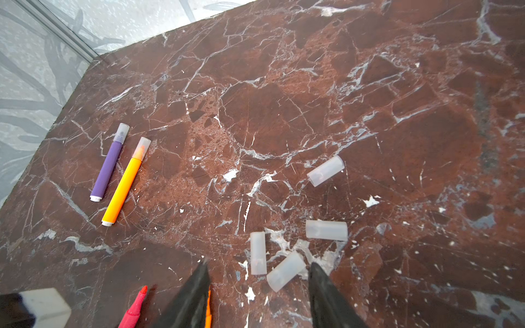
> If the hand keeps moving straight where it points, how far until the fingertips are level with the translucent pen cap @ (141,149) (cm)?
About 22 cm along the axis.
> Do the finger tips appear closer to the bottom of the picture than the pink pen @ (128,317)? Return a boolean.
False.
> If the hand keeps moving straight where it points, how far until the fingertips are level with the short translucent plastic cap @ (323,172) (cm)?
About 11 cm along the axis.
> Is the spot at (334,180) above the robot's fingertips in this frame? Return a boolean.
True.
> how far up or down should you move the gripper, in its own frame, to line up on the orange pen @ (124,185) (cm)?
Move 6 cm down.
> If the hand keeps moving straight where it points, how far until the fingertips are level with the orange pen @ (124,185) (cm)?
About 17 cm along the axis.
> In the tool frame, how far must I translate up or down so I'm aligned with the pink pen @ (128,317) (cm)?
You'd move 13 cm down.
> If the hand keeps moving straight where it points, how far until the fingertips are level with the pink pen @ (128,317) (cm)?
About 4 cm along the axis.
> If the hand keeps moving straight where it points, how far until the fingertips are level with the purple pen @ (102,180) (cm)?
About 20 cm along the axis.
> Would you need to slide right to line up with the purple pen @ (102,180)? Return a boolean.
false
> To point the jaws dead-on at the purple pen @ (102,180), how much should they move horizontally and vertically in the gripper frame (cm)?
Shift 25 cm left and 7 cm down.
